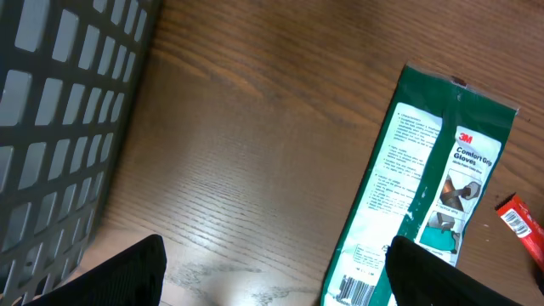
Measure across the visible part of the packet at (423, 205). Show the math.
True size ≈ 12.6 cm
Opposite edges: (361, 182), (468, 222)
Size in the image = √((468 - 361)² + (222 - 182)²) = 114 px
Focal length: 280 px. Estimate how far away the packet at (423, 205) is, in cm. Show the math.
Depth = focal length · true size / size in the image = 280 · 12.6 / 114 = 30.9 cm
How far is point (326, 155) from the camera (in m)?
0.300
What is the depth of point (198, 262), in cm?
30.6
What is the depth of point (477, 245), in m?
0.316
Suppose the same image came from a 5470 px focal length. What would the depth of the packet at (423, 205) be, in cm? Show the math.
Depth = focal length · true size / size in the image = 5470 · 12.6 / 114 = 604.6 cm
